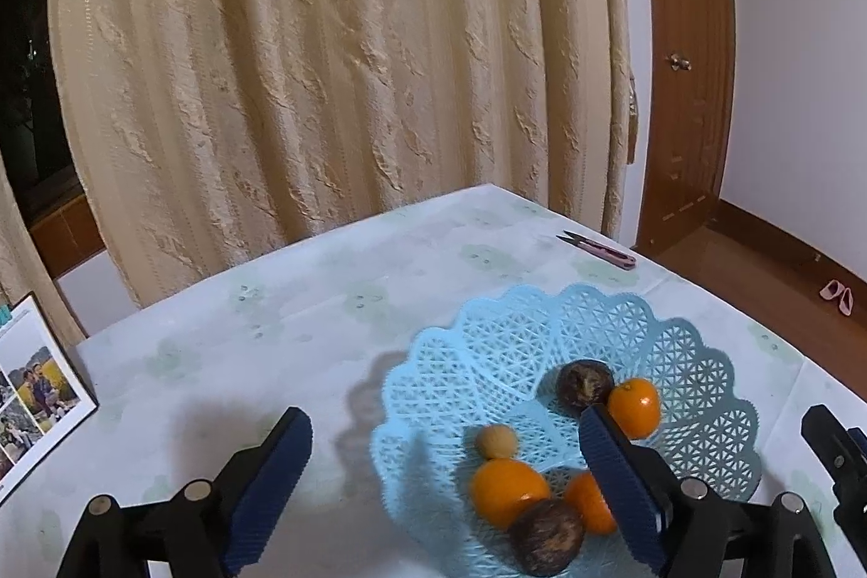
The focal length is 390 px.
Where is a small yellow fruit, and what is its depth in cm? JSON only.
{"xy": [496, 441], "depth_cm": 20.8}
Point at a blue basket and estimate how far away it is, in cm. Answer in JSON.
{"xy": [482, 371], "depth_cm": 25.9}
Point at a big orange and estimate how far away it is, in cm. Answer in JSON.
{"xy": [583, 492], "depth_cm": 16.8}
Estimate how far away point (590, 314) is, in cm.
26.4
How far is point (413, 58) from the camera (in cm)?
64.2
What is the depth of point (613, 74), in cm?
75.5
